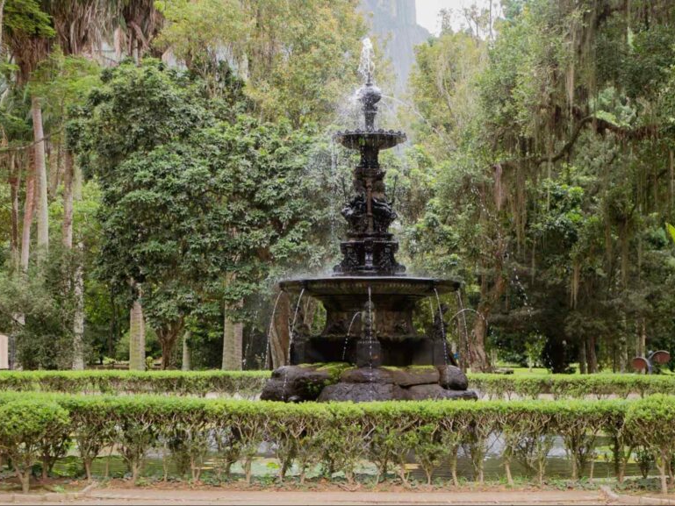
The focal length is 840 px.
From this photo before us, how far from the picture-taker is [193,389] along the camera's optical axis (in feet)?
61.0

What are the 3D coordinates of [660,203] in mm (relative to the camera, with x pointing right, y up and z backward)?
(7194, 1095, -18462)

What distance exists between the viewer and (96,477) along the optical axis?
32.0 feet

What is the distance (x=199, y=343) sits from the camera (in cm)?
4006

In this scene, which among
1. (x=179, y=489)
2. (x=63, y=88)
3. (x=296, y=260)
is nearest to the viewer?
(x=179, y=489)

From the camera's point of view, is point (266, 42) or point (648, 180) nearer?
point (648, 180)

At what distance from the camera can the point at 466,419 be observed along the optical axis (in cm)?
935

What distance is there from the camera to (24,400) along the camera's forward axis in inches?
360

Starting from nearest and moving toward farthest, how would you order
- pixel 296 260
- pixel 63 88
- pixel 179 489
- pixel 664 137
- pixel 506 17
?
pixel 179 489
pixel 664 137
pixel 296 260
pixel 63 88
pixel 506 17

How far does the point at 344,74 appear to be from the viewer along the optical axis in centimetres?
3094

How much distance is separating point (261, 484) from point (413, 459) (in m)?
2.83

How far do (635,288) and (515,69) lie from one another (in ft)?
45.8

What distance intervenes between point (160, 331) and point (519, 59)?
45.6 feet

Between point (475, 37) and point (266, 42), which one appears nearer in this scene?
point (266, 42)

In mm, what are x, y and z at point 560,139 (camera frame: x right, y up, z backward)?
(5140, 2611, -19206)

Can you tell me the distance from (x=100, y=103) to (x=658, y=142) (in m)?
16.3

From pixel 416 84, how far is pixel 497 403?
3202 centimetres

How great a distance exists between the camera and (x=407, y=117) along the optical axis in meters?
40.1

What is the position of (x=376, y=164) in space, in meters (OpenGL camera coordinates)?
(0.65, 1.45, -13.75)

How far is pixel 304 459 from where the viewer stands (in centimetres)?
912

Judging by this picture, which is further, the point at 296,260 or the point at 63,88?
the point at 63,88

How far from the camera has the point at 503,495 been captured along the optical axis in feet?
28.1

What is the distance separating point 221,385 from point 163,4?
16.7 m
